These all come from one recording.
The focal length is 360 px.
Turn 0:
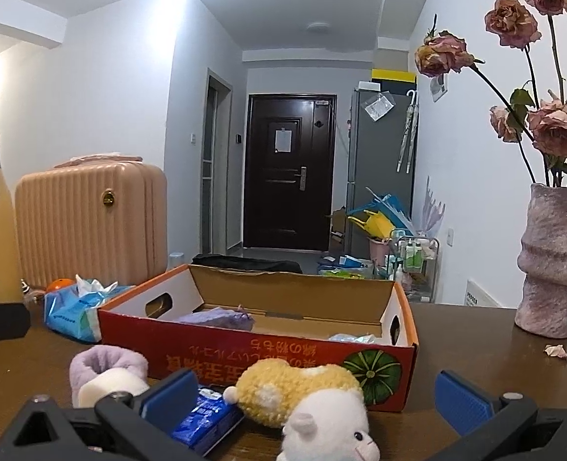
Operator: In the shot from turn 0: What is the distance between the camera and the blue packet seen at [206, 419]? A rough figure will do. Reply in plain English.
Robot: That's 253 mm.
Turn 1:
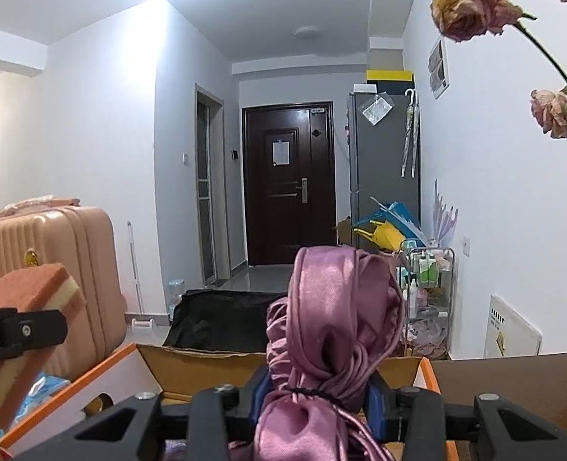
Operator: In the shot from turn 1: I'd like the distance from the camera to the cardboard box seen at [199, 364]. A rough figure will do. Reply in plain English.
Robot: I'd estimate 383 mm.
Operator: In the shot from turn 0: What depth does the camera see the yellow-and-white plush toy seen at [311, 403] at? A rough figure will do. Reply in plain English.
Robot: 226 mm.
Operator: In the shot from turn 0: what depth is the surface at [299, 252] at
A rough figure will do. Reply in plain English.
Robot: Estimated at 4966 mm.
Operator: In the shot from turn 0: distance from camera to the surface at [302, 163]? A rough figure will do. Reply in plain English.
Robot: Somewhere near 4936 mm.
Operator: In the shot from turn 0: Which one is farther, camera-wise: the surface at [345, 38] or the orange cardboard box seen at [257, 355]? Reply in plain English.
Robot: I think the surface at [345, 38].
